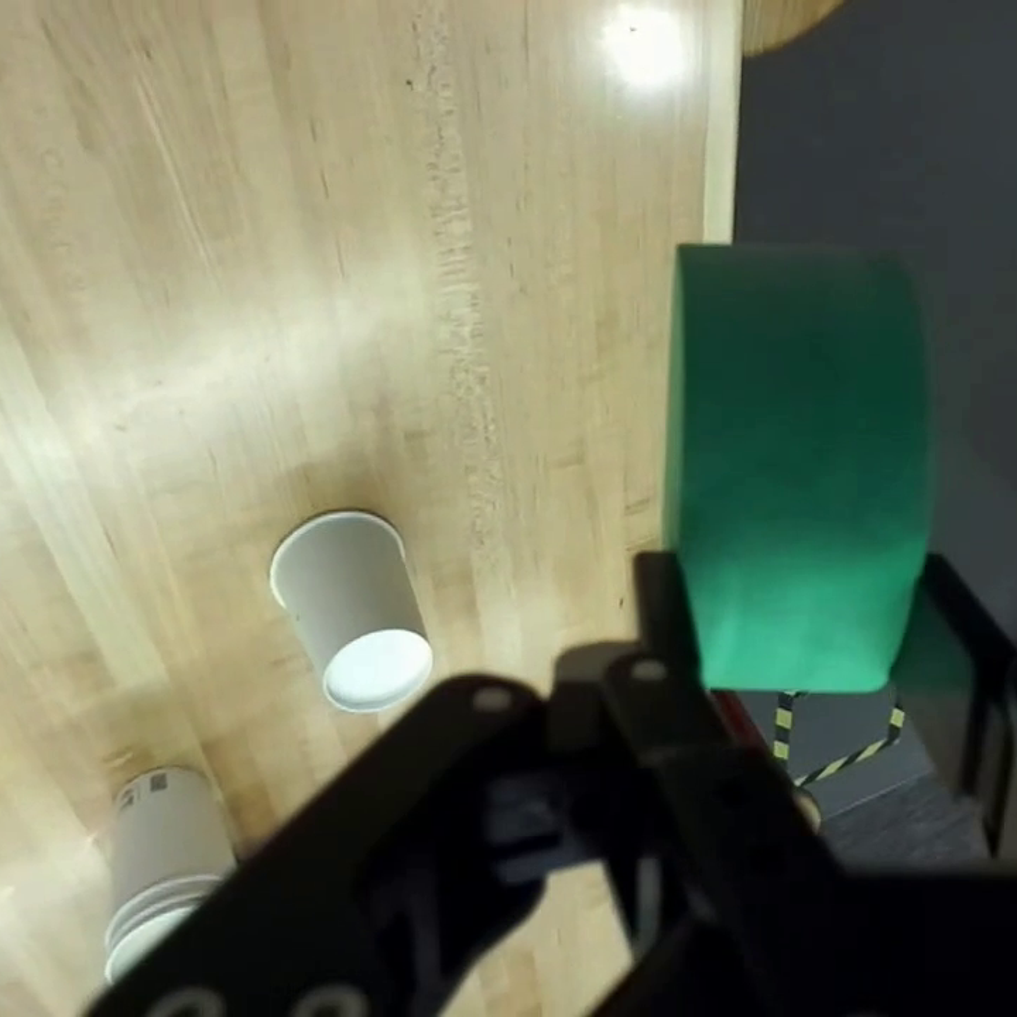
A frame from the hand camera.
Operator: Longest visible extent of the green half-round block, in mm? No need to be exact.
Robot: 73
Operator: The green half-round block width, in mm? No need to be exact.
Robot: 39
